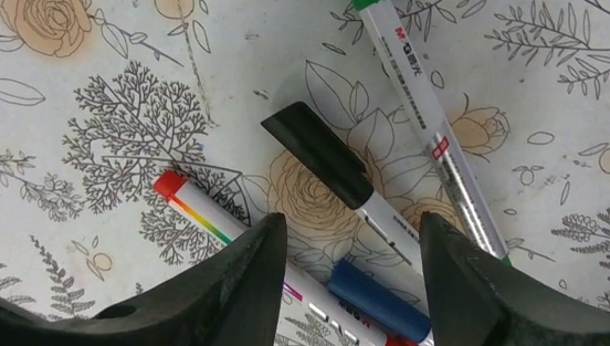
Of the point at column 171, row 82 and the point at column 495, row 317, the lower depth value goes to the point at column 495, row 317.
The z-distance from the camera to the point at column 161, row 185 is 16.6 cm.
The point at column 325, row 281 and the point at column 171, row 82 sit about 8.9 cm from each other.
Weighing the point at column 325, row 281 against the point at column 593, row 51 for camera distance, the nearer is the point at column 593, row 51.
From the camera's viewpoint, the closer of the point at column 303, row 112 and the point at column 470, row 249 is the point at column 470, row 249.
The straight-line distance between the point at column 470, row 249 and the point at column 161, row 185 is 10.5 cm.
